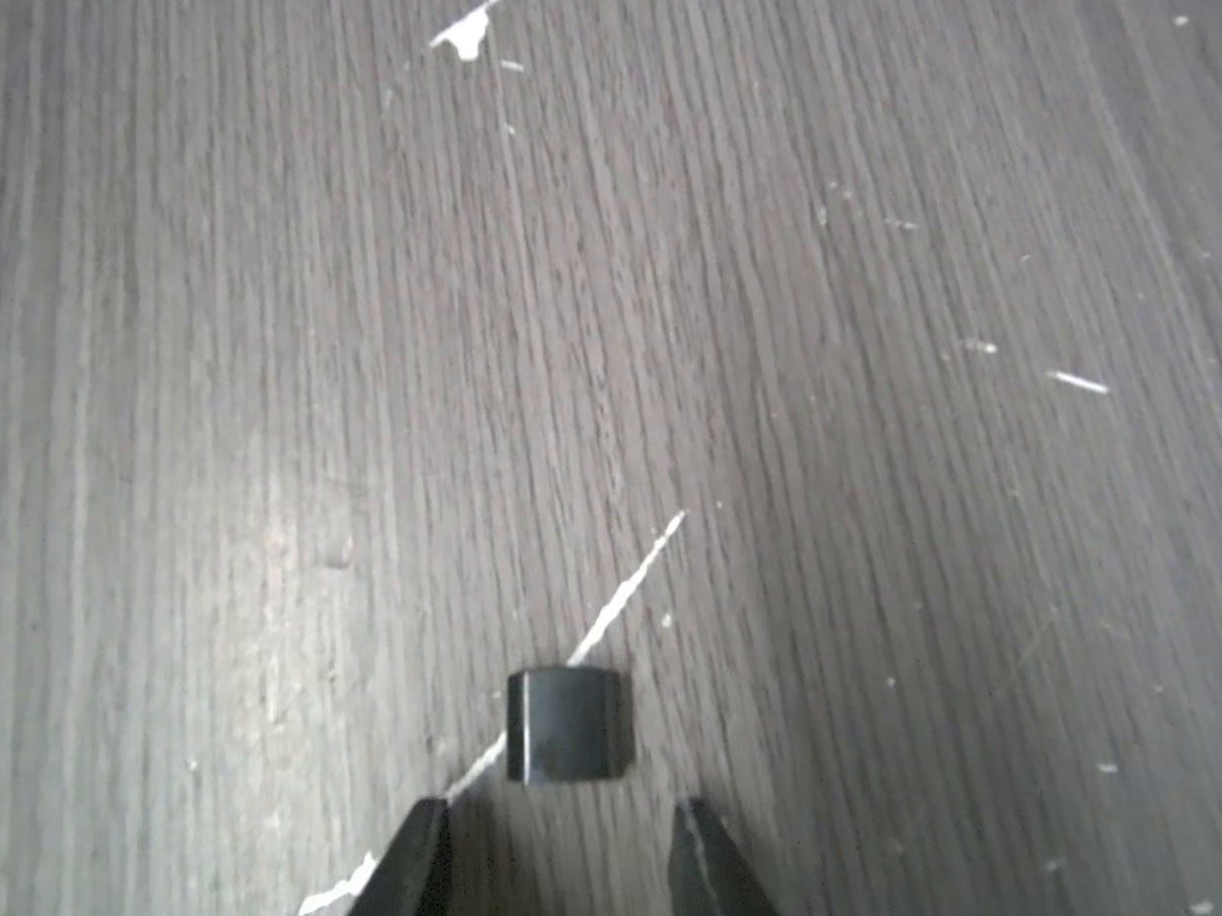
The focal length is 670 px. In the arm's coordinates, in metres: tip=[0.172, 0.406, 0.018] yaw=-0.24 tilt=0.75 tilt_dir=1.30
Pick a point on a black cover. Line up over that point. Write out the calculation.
Black cover: pixel (572, 724)
Going straight down, the gripper lands at: (578, 825)
Gap right in the picture: about -0.001 m
Gap up in the picture: about 0.013 m
Picture right, in the arm's axes = (cos(yaw), sin(yaw)) = (cos(-0.24), sin(-0.24)) = (0.971, -0.238)
Picture up, in the arm's axes = (-sin(yaw), cos(yaw)) = (0.238, 0.971)
Move = gap right * picture right + gap up * picture up = -0.001 * (0.971, -0.238) + 0.013 * (0.238, 0.971) = (0.002, 0.013) m
New position = tip + move = (0.172, 0.406) + (0.002, 0.013) = (0.174, 0.419) m
Length of the move = sqrt(0.002^2 + 0.013^2) = 0.013 m
Lined up already (within 0.02 m)? 0.013 < 0.02, so yes
